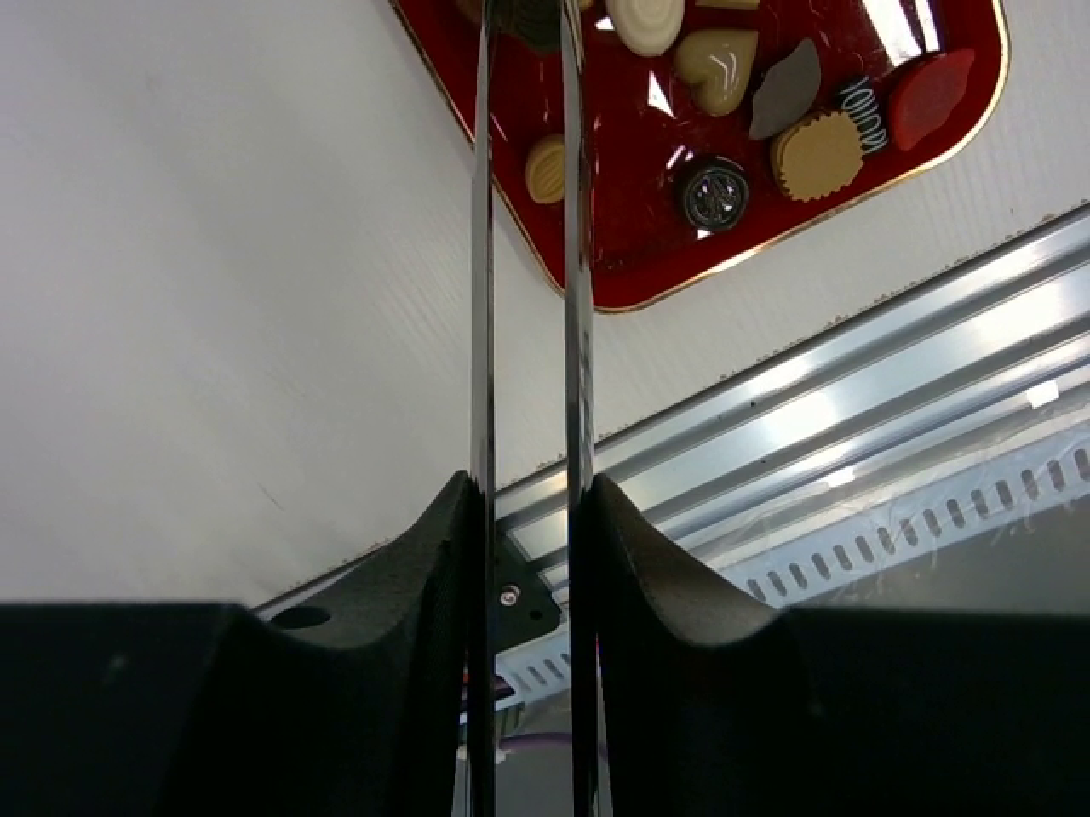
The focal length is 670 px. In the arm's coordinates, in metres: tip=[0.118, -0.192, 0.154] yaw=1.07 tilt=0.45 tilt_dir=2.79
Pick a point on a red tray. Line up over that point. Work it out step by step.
Red tray: at (649, 254)
Going straight down, the gripper lands at: (559, 310)
Error right in the picture ≈ 0.035 m
Error up in the picture ≈ 0.025 m
Picture right, in the arm's axes = (cos(yaw), sin(yaw)) = (cos(1.07), sin(1.07)) = (0.480, 0.877)
Picture up, in the arm's axes = (-sin(yaw), cos(yaw)) = (-0.877, 0.480)
Move = error right × picture right + error up × picture up = 0.035 × (0.480, 0.877) + 0.025 × (-0.877, 0.480) = (-0.005, 0.043) m
Goal = tip + move = (0.118, -0.192) + (-0.005, 0.043) = (0.113, -0.149) m
Distance to move = √((-0.005)² + 0.043²) = 0.043 m
Lined up before the move (within 0.02 m)? 0.043 ≥ 0.02, so no
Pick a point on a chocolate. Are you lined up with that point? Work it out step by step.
Chocolate: at (712, 188)
Going straight down, the gripper lands at: (559, 310)
Error right in the picture ≈ 0.055 m
Error up in the picture ≈ 0.053 m
Picture right, in the arm's axes = (cos(yaw), sin(yaw)) = (cos(1.07), sin(1.07)) = (0.480, 0.877)
Picture up, in the arm's axes = (-sin(yaw), cos(yaw)) = (-0.877, 0.480)
Move = error right × picture right + error up × picture up = 0.055 × (0.480, 0.877) + 0.053 × (-0.877, 0.480) = (-0.020, 0.074) m
Goal = tip + move = (0.118, -0.192) + (-0.020, 0.074) = (0.098, -0.118) m
Distance to move = √((-0.020)² + 0.074²) = 0.077 m
Lined up (within 0.02 m)? 0.077 ≥ 0.02, so no
